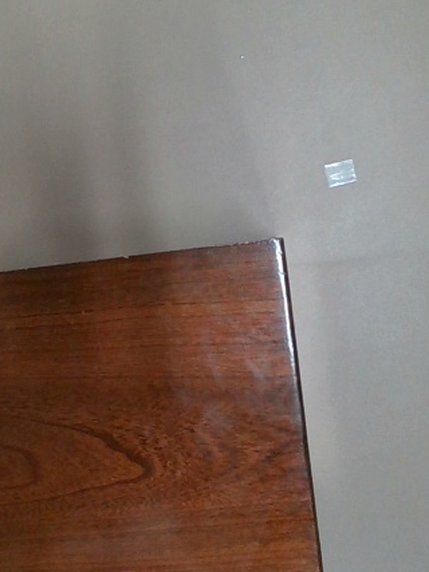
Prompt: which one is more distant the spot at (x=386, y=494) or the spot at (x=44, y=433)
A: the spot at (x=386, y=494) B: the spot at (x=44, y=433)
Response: A

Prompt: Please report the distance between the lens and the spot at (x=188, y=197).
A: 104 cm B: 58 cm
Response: B

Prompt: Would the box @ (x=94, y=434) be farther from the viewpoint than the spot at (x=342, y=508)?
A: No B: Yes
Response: A

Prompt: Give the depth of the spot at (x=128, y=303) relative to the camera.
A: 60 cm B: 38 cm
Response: B

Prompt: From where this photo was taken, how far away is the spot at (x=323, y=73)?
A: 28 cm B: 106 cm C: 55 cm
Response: C

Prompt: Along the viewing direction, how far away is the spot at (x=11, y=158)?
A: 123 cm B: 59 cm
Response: B

